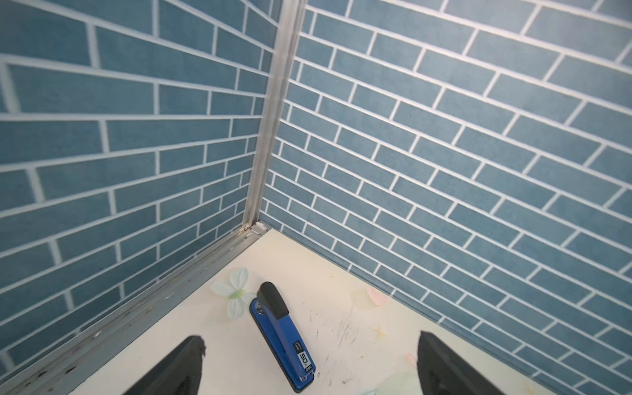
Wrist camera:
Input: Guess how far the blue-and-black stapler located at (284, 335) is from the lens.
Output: about 333 mm
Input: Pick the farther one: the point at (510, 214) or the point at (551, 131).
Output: the point at (510, 214)
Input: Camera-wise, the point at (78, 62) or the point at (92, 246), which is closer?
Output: the point at (78, 62)
